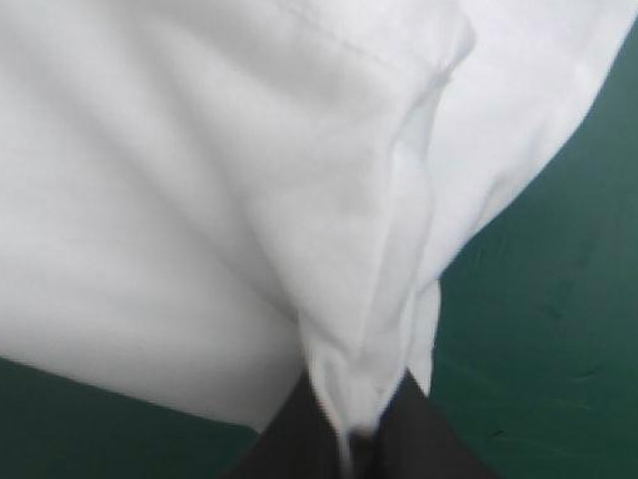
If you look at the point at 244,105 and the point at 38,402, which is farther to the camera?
the point at 38,402

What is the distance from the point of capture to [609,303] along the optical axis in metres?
0.160

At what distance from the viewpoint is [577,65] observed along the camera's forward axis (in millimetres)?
140

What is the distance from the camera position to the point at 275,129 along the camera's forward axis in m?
0.140

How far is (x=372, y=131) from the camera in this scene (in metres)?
0.136

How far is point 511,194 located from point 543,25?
0.129 ft

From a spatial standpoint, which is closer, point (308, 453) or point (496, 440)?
point (308, 453)

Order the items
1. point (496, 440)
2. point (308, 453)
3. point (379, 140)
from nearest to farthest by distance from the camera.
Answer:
point (308, 453)
point (379, 140)
point (496, 440)

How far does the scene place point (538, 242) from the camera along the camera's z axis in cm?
15.7

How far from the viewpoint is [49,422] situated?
0.186m

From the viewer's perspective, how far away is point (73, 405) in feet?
0.604

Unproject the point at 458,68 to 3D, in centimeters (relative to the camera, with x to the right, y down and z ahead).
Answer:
(3.2, -3.9, 13.9)

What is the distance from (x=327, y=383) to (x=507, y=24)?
91mm

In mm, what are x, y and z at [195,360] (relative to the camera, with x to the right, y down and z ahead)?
(-31, 30, 157)

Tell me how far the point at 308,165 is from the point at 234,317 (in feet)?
0.141

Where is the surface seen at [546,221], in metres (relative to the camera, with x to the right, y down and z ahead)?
(0.058, -0.004, 0.155)

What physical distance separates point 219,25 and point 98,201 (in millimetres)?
52

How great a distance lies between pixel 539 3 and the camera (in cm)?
13.8

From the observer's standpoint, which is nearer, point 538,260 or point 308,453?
point 308,453

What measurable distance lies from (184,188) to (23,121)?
0.139 feet

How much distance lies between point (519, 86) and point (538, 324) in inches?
2.51

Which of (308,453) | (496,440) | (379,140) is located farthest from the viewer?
(496,440)

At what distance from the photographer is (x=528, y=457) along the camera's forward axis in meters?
0.176
